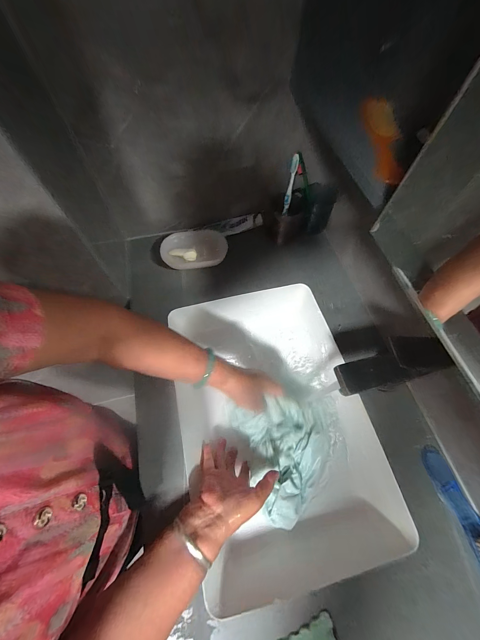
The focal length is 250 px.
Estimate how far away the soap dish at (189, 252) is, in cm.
60.5
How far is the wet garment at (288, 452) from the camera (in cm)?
48.3
